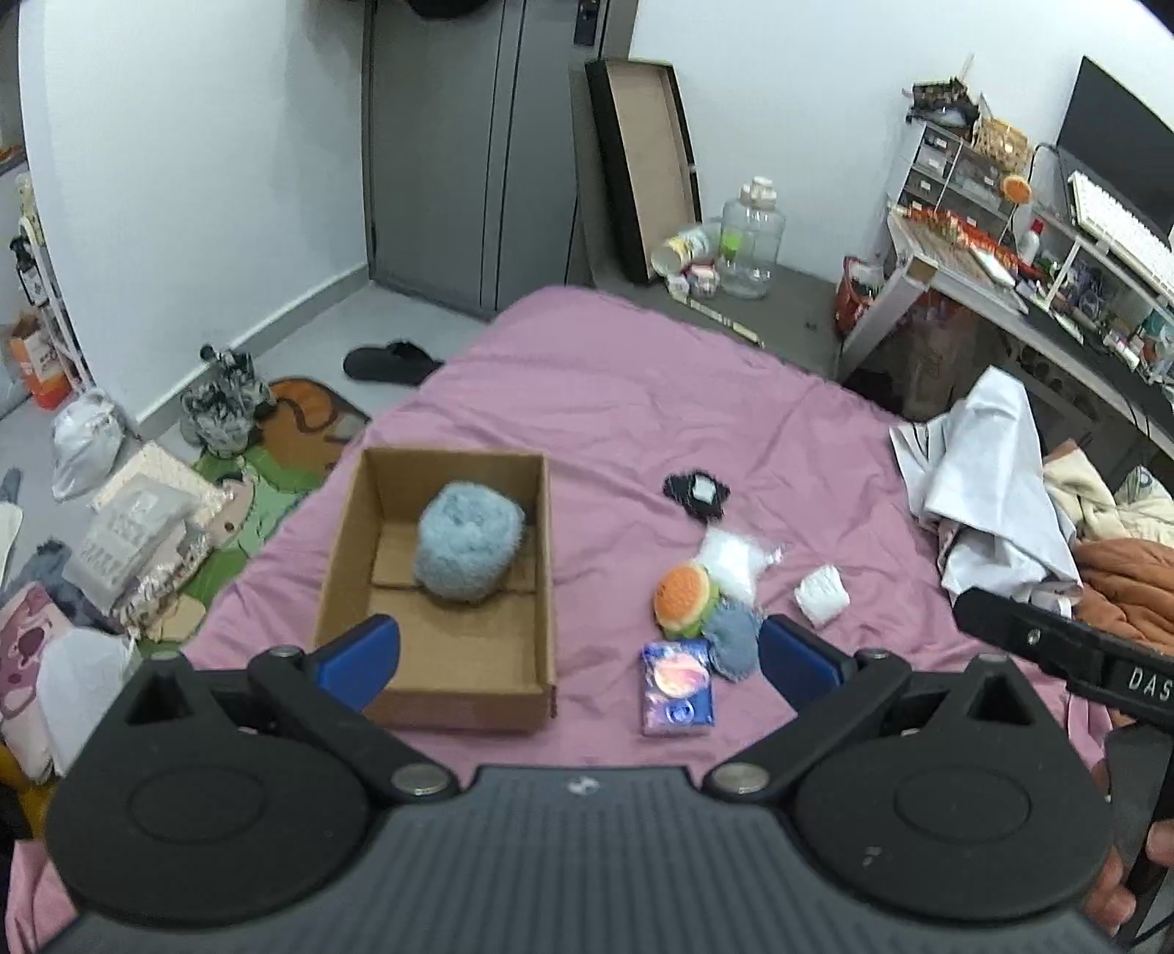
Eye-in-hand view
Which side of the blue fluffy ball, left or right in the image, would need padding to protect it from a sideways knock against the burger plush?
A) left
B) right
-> B
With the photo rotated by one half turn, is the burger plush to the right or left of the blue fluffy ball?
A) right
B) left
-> B
